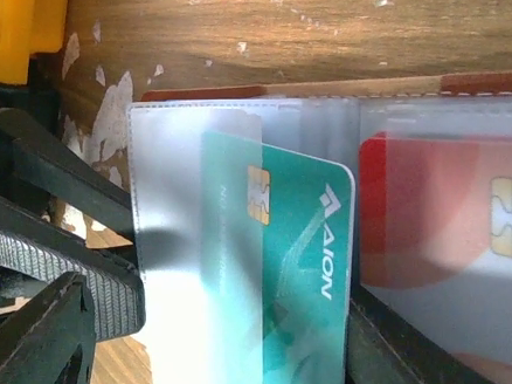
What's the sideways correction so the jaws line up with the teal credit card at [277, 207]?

Right: 0.015 m

